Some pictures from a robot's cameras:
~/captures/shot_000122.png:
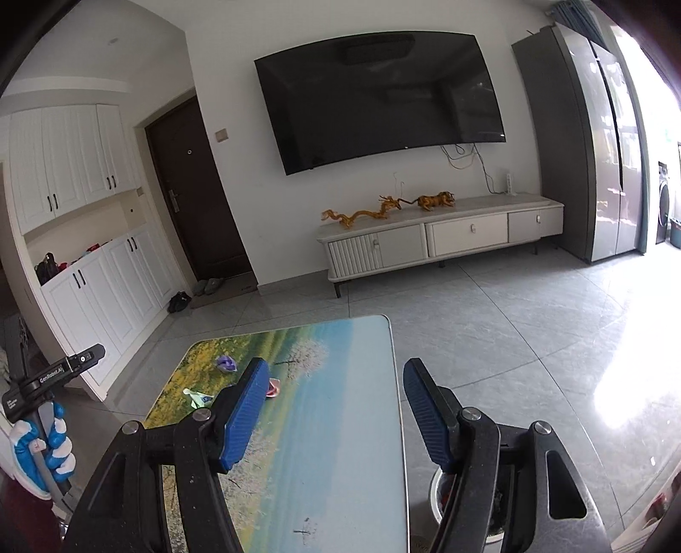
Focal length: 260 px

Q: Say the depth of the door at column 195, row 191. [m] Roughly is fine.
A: 2.2 m
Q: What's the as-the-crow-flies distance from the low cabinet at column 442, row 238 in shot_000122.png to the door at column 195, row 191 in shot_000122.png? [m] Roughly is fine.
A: 2.3 m
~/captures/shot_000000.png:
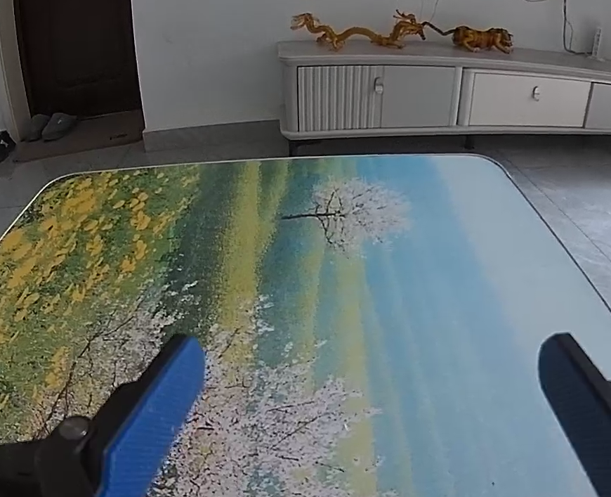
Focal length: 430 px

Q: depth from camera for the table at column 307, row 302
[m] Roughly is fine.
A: 0.3 m
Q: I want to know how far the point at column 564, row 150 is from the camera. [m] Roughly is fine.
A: 1.6 m
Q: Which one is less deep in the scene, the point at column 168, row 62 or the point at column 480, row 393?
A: the point at column 480, row 393
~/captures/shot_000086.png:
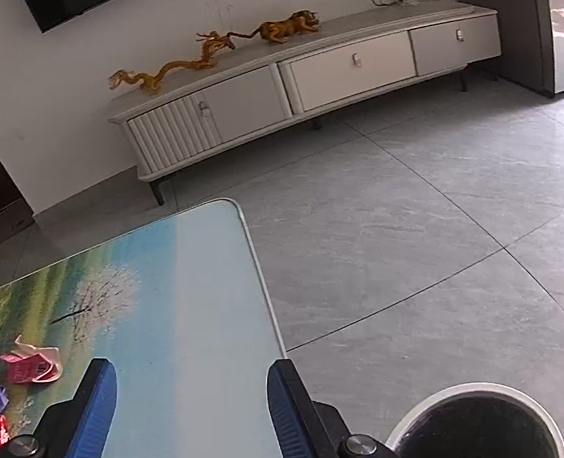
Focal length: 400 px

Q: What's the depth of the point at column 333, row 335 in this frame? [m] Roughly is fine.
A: 0.9 m
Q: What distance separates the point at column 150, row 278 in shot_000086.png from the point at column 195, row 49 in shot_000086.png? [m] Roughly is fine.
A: 1.3 m
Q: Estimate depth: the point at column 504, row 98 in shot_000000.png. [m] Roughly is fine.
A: 1.4 m
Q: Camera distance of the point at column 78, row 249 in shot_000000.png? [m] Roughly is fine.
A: 0.4 m
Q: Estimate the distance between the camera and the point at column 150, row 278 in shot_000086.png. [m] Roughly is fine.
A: 0.4 m
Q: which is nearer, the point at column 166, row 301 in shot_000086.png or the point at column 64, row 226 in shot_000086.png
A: the point at column 166, row 301 in shot_000086.png
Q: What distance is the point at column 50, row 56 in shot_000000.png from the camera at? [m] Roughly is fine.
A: 2.0 m
